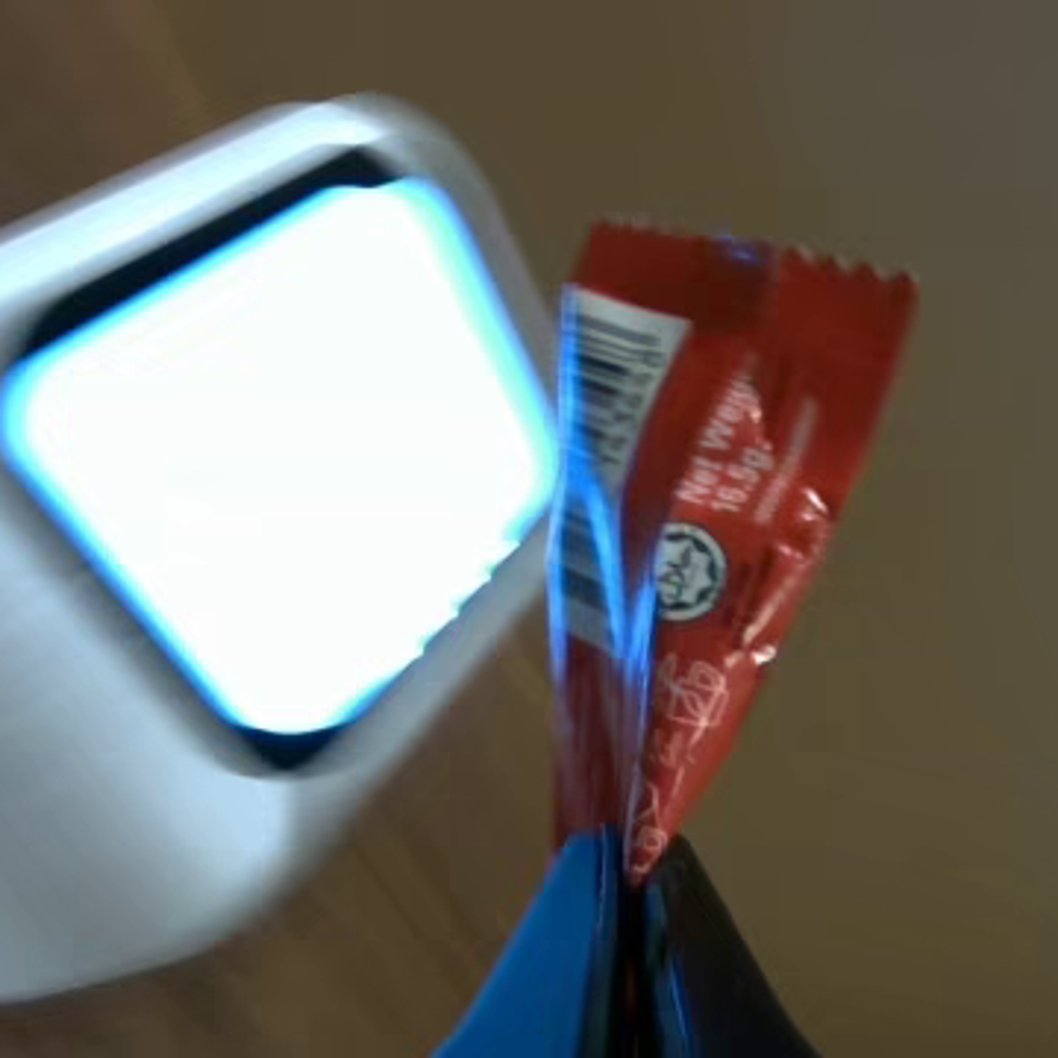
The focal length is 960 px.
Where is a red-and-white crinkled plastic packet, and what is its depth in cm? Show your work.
Location: (733, 336)
Edge pixels: (575, 829), (757, 245)
Size in pixels = sqrt((757 - 575)^2 + (829 - 245)^2) = 612 px
Real size: about 5.5 cm
Depth = focal length * real size / size in pixels = 960 * 5.5 / 612 = 8.6 cm
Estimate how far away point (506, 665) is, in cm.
33.3
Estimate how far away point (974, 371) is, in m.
0.254
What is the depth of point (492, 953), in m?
0.287
